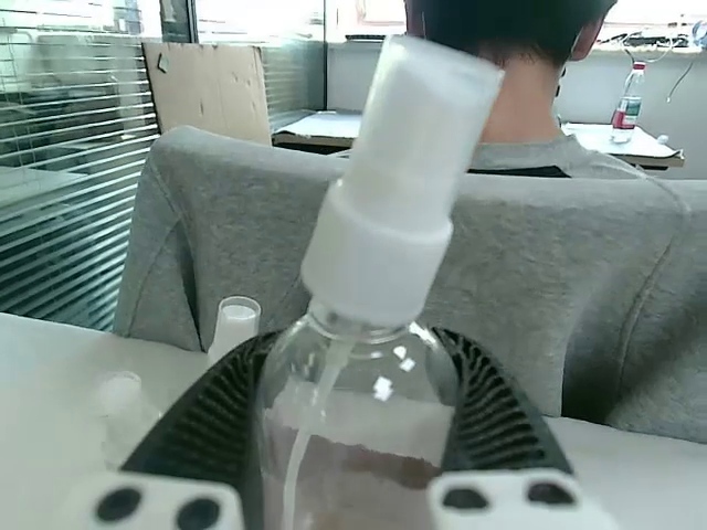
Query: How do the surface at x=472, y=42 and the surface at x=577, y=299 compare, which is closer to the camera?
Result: The surface at x=577, y=299.
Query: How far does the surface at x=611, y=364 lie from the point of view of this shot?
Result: 369 mm.
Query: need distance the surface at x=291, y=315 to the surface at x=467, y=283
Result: 145 mm.
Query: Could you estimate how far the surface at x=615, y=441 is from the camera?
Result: 365 mm.
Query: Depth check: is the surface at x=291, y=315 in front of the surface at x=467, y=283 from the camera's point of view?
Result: No.
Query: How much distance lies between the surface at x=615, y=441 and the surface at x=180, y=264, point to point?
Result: 364 mm.
